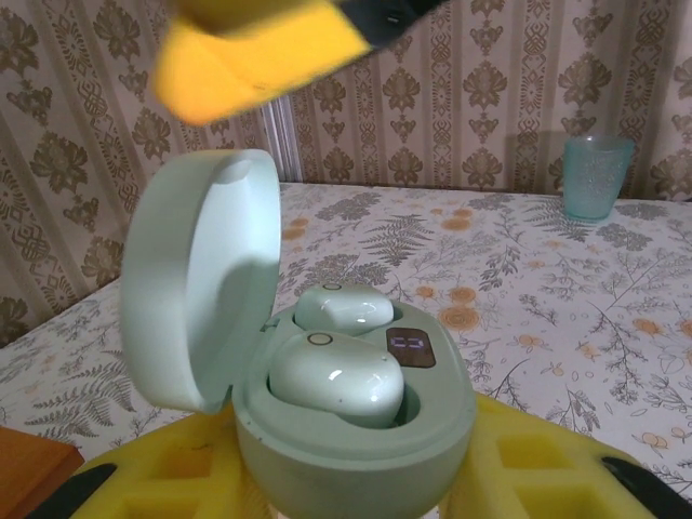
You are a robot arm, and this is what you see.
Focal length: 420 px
Operator: Swinging the camera to the right, is the translucent teal tumbler lost from view earlier or later than the middle of the current shot?
Robot: later
Operator: To reach the translucent teal tumbler from the image centre, should the gripper move towards or away from the image's left edge?
Robot: away from
